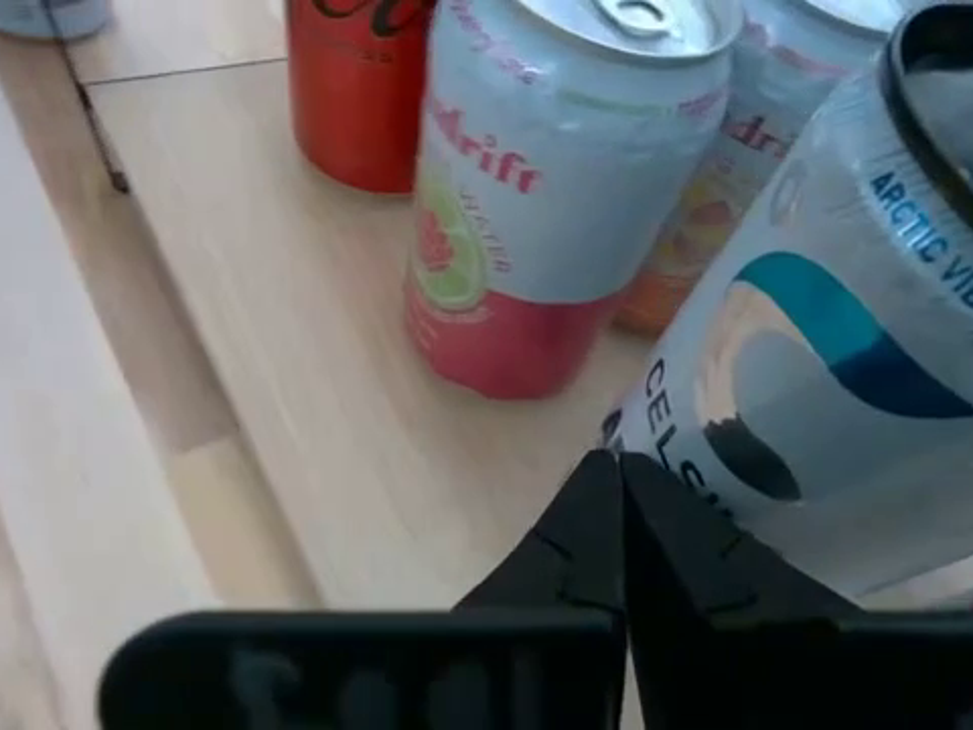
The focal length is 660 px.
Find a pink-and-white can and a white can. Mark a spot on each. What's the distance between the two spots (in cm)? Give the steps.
Pink-and-white can: at (548, 193), depth: about 13.1 cm
White can: at (872, 386), depth: about 7.5 cm
Gap in the image plane: about 5.3 cm
Depth gap = 13.1 - 7.5 = 5.6 cm
Distance = sqrt(gap in the image plane^2 + depth gap^2) = sqrt(5.3^2 + 5.6^2) = 7.7 cm
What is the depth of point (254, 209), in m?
0.222
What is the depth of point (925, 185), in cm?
6.6
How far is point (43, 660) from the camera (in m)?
0.181
